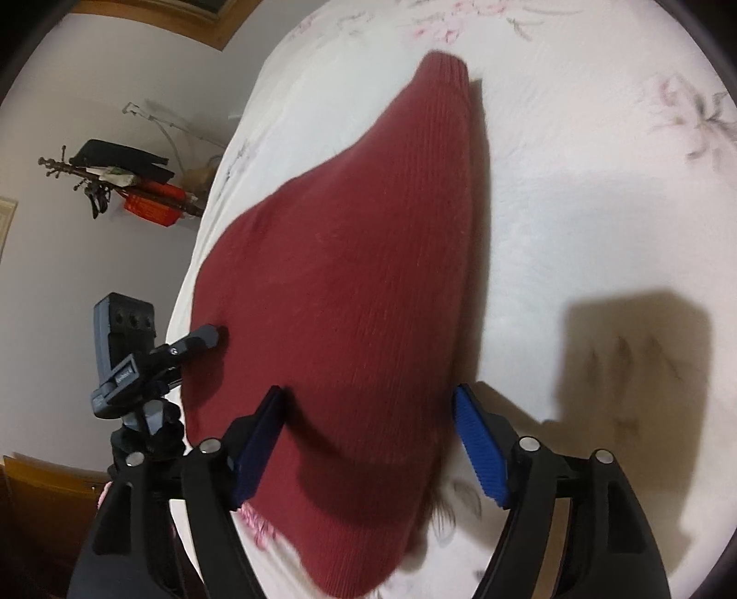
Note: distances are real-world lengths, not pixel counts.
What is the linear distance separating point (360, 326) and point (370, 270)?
0.079 ft

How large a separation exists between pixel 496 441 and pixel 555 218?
4.26 inches

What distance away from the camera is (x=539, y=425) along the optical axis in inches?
3.92

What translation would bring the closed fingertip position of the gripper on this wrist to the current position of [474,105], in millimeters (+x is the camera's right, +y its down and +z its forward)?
(75, -187, 23)

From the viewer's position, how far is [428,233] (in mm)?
117

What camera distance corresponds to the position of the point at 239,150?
56.6cm

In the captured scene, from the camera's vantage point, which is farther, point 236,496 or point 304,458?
point 304,458

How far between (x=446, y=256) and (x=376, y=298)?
36 mm

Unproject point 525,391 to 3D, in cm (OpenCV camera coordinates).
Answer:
(6.9, 3.4, 10.8)

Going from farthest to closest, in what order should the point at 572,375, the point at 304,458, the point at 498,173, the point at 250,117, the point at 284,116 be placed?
the point at 250,117
the point at 284,116
the point at 498,173
the point at 304,458
the point at 572,375

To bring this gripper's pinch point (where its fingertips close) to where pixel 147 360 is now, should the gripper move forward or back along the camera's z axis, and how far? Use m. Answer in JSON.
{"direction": "forward", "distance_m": 0.029}

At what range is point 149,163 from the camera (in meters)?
1.161

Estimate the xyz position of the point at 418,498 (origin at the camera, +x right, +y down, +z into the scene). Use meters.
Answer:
(0.023, 0.086, 0.112)

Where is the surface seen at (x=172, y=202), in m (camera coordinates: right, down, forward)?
(-1.348, -0.771, 1.494)

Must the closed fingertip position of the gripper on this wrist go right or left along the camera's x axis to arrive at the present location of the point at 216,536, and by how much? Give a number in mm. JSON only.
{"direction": "left", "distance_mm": 33}

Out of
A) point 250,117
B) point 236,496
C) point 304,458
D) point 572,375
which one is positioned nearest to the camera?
point 236,496

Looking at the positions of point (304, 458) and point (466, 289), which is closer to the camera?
point (304, 458)

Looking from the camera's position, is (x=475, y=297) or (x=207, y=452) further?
(x=475, y=297)

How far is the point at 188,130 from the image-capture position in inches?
64.56

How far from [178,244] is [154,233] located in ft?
0.749

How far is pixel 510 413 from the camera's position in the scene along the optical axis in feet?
0.361

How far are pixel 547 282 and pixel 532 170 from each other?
66 mm

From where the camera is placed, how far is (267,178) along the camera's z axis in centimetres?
38.5

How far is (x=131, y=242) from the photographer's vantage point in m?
1.428

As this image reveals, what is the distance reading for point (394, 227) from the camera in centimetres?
11.9

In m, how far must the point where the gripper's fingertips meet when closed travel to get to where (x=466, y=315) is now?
0.060

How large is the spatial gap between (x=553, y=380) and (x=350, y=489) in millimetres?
99
